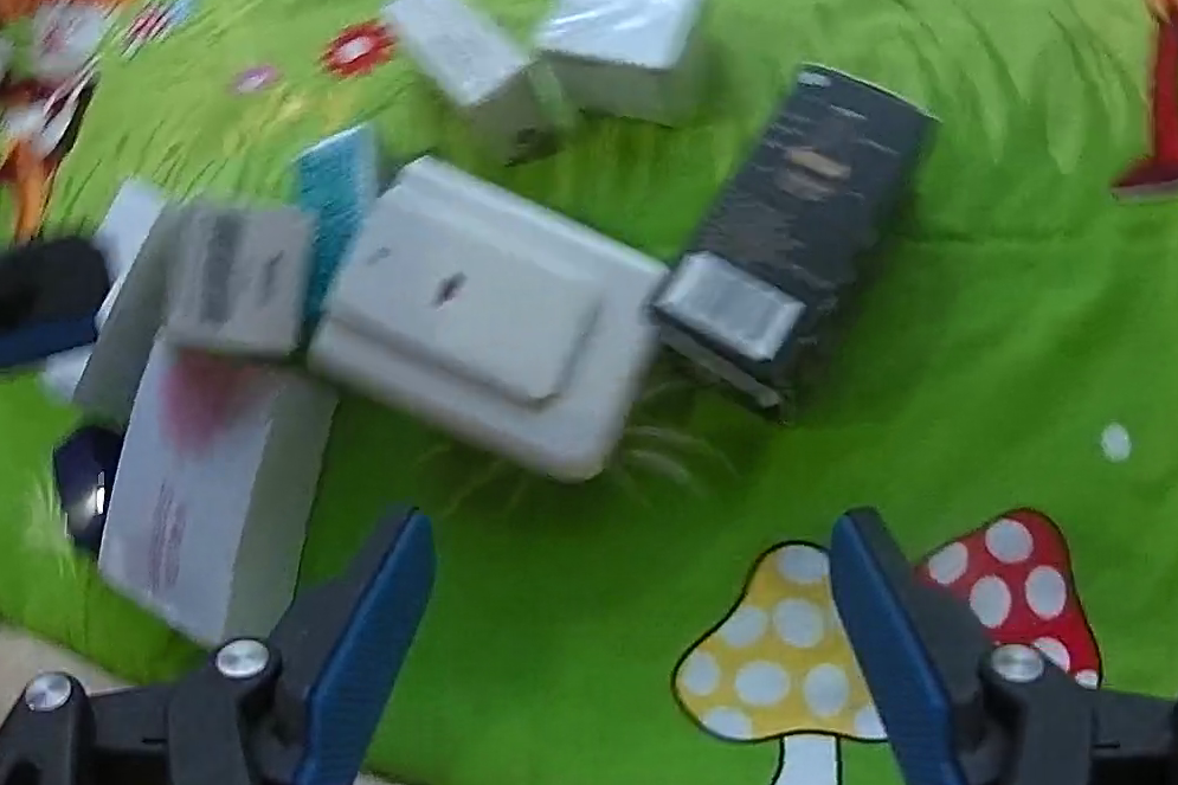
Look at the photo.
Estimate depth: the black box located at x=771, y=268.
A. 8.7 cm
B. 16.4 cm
B
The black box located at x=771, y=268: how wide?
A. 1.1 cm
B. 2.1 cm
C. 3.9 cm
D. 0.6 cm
C
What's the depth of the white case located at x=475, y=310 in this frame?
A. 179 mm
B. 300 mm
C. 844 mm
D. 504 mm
A
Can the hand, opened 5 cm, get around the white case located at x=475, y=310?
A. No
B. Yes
A
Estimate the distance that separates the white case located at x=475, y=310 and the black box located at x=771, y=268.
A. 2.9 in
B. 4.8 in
A
